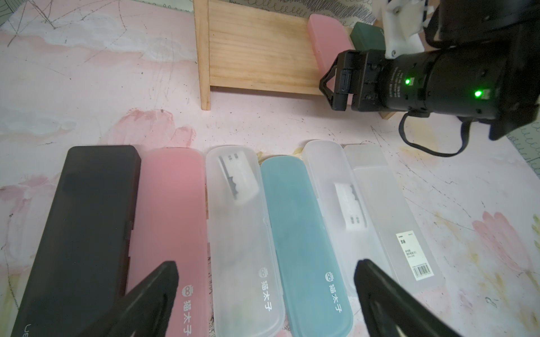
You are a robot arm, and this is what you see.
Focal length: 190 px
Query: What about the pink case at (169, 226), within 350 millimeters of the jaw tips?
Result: yes
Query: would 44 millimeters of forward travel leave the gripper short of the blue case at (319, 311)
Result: yes
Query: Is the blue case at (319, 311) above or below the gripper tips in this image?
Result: below
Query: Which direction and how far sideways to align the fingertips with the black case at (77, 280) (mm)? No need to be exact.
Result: left 175
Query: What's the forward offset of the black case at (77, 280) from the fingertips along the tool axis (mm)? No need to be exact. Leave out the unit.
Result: 48
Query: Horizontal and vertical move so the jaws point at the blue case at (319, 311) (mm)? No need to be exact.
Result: right 59 and down 146
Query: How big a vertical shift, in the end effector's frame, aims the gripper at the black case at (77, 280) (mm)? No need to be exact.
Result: down 81
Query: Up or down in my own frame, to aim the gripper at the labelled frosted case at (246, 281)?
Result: down
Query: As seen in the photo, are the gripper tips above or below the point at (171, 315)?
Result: above
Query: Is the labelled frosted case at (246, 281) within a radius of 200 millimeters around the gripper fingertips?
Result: yes
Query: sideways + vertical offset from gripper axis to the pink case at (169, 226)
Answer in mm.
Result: left 109 and down 68
